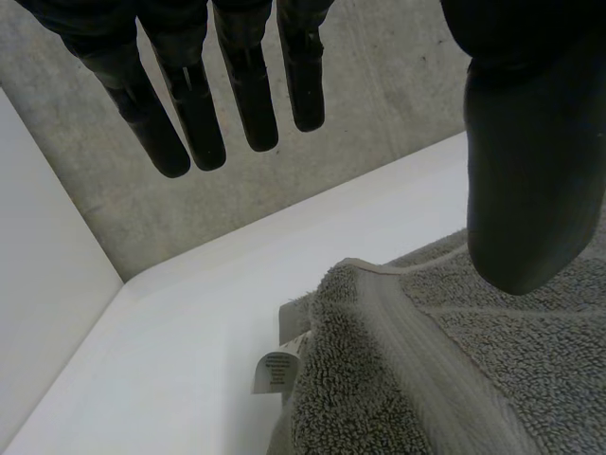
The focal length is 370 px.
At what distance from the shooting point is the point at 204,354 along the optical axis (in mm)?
369

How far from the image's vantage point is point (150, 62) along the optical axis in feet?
1.96

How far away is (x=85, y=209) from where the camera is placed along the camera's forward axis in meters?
0.64

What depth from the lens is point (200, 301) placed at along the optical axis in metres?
0.48

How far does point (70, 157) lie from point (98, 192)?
0.228ft

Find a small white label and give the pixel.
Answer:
[275,369]

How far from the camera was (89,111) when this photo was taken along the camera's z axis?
23.66 inches

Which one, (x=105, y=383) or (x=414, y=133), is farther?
(x=414, y=133)

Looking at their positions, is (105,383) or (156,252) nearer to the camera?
(105,383)

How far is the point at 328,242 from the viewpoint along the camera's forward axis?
1.655ft

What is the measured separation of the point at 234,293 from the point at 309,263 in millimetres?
102

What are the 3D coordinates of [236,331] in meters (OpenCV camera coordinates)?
(-0.071, 0.105, 0.389)

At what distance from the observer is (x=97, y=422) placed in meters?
0.33

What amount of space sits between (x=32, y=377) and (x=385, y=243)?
0.42m

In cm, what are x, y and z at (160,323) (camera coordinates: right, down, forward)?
(-17.9, 11.6, 46.3)

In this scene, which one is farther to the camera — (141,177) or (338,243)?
(141,177)

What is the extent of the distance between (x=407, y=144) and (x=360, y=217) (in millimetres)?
246

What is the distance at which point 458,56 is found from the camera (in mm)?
669
